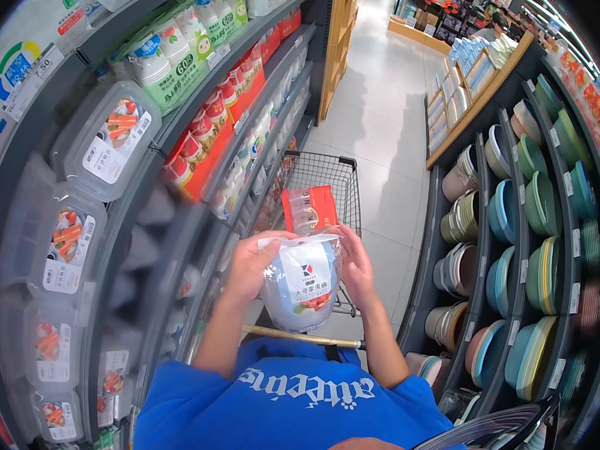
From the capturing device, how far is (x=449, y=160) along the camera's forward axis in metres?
1.61

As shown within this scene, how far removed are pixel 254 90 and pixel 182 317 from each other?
939mm

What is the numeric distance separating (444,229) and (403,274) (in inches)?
19.60

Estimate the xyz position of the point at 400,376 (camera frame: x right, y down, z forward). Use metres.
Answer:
(0.212, 0.308, 0.369)

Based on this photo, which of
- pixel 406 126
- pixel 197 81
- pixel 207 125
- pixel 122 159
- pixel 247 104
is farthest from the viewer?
pixel 406 126

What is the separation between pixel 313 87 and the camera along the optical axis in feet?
5.09

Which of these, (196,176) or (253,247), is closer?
(253,247)

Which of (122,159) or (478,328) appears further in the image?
(478,328)

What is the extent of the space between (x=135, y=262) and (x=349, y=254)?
0.58 meters

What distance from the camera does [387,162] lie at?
1945 mm

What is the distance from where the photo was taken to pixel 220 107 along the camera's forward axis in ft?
1.92

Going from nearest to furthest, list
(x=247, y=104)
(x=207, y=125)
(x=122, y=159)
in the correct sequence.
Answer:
(x=122, y=159) < (x=207, y=125) < (x=247, y=104)

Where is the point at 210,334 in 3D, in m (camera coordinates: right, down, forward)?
(-0.159, 0.195, 0.359)

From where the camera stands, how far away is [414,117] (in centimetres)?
222.0

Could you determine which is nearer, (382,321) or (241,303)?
(241,303)

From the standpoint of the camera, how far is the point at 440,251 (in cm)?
158.5

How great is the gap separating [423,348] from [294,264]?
5.581ft

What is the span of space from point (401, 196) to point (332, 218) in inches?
38.84

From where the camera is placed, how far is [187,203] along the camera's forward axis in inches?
26.19

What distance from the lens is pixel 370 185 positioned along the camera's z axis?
190.8cm

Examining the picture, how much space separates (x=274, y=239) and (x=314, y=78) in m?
1.59

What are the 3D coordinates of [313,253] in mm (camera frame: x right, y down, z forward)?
(22, 47, 374)

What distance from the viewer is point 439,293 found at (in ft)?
4.90
